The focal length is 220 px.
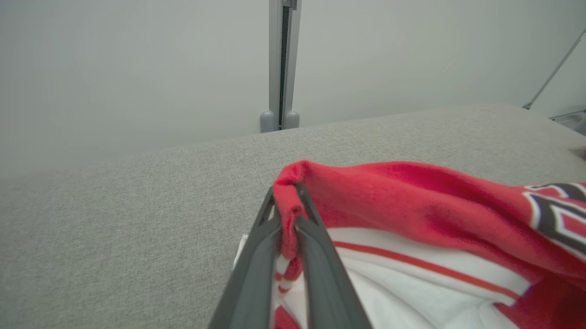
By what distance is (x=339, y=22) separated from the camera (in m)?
0.49

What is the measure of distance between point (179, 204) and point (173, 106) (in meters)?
0.41

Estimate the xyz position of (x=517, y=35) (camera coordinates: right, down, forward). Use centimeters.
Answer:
(70.9, -44.5, 65.5)

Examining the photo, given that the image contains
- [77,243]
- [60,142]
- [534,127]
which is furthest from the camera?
[60,142]

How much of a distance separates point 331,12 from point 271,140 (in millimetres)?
373

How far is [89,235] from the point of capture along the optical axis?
0.17 metres

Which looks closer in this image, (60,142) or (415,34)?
(60,142)

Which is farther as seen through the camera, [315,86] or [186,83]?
[315,86]

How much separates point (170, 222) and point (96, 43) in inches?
17.14

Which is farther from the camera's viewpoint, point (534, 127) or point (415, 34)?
point (415, 34)

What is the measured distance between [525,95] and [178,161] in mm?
1307

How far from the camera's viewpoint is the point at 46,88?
1.330 ft

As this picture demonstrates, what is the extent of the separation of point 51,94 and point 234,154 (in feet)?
1.50

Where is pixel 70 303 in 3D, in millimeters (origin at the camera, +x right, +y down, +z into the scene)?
(-143, 82, 135)

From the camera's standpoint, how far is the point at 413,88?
684mm

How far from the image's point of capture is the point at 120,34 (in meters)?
0.40

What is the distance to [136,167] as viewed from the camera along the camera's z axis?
245 millimetres

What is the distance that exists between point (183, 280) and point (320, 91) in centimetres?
55.6

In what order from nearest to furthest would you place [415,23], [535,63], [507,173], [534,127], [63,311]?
[63,311]
[507,173]
[534,127]
[415,23]
[535,63]

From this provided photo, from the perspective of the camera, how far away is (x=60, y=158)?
499 millimetres

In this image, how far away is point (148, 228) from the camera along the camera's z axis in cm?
18.1

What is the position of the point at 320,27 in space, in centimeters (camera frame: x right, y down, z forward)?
(6.1, -33.0, 48.9)

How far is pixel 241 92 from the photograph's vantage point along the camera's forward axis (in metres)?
0.55
